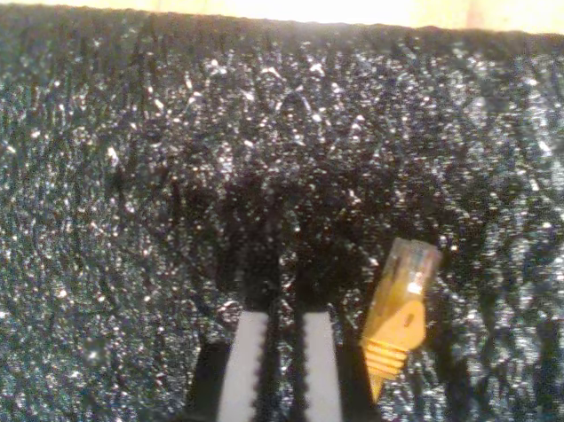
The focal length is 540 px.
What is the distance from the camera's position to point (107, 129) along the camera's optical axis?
145 mm

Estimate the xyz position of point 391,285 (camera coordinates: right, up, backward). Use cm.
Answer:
(3.0, -2.0, -14.7)

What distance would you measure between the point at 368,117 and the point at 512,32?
43 millimetres

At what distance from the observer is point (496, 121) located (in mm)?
143

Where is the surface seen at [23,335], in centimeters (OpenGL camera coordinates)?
(-7.5, -3.6, -15.8)

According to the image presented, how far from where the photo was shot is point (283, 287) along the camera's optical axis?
0.154m

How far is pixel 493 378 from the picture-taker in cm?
16.0

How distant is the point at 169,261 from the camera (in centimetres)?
15.3

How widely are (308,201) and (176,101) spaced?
0.044m

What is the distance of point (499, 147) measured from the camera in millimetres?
145

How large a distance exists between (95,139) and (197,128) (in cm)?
2.7

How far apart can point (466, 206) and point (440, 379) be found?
0.053 m

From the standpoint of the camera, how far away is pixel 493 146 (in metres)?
0.145

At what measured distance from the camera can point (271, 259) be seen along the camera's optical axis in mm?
153

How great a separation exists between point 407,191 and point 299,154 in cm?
3.1

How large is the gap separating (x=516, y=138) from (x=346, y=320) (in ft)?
0.224

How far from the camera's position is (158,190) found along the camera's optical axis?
0.486 feet

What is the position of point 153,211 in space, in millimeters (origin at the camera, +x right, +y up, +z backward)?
(-35, 0, -150)
